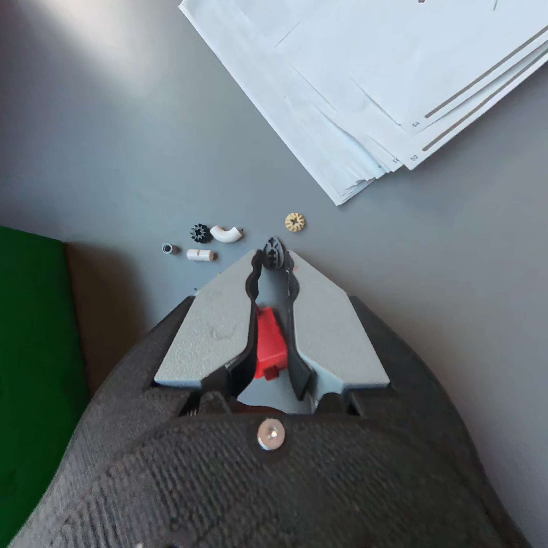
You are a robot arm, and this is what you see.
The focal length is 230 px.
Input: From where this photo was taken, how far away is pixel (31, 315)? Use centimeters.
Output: Estimated at 14.2cm.
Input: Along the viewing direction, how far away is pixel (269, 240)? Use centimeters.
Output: Approximately 15.5cm.
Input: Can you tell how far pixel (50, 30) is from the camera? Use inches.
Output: Pixel (50, 30) sits about 7.2in away.
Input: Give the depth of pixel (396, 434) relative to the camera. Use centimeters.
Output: Depth: 5.3cm.
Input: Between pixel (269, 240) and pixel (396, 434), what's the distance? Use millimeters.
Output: Around 122mm.
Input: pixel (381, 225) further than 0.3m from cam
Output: No.
